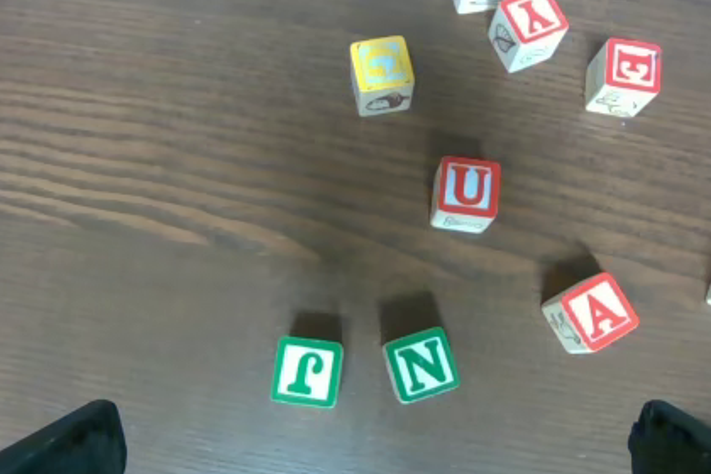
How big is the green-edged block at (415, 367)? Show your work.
Actual size ≈ 3.1 cm
Edges: (389, 376), (452, 355)
Size in the image = √((452 − 389)² + (376 − 355)²) = 66 px
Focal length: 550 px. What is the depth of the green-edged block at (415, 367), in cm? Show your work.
Distance from the camera = focal length × actual size ÷ size in the image = 550 × 3.1 ÷ 66 = 25.8 cm
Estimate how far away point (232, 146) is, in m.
0.314
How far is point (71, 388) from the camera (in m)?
0.281
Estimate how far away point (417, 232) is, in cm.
30.4
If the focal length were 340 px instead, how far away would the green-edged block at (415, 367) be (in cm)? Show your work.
Distance from the camera = focal length × actual size ÷ size in the image = 340 × 3.1 ÷ 66 = 16.0 cm
